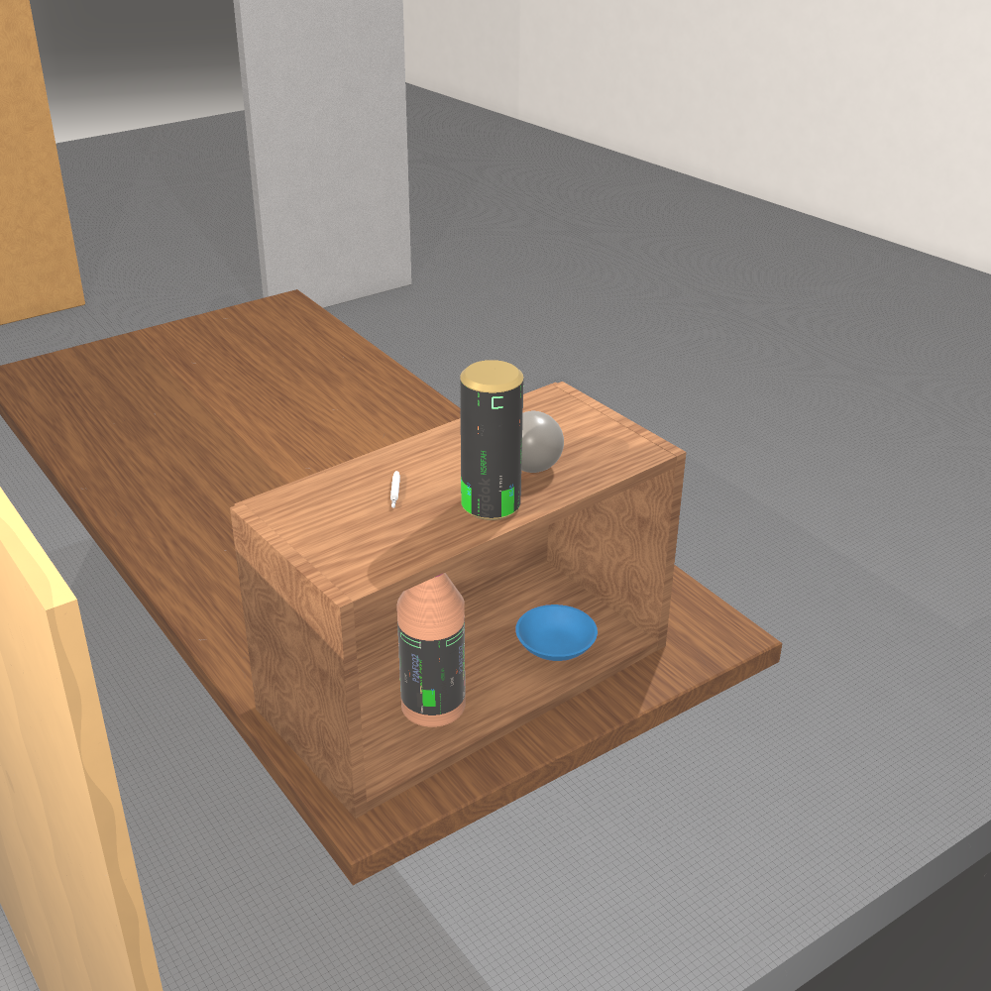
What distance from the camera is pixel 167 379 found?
1.83m

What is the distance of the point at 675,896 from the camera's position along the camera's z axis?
2.06 metres

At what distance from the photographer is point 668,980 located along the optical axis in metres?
1.93

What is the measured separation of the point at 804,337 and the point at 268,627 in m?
2.95

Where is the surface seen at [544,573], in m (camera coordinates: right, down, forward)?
(0.055, 0.088, 1.424)

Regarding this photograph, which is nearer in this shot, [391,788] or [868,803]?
[391,788]

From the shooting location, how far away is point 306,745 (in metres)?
1.17

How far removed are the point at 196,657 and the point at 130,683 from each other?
125.4 centimetres

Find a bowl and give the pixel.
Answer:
(556, 631)

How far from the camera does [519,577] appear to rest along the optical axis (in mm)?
1417

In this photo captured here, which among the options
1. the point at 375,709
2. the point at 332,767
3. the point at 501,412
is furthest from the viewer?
the point at 375,709

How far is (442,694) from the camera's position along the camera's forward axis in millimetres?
1195

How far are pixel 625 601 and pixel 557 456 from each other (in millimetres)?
256

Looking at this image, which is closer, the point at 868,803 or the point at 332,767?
the point at 332,767

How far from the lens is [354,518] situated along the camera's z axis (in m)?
1.11

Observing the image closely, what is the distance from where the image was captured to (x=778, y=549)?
2.88 metres

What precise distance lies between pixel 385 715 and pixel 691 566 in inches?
66.48

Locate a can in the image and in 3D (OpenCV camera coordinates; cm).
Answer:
[491,439], at (-0.4, -4.7, 105.8)

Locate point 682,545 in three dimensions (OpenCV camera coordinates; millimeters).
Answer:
(428, 115, 2893)
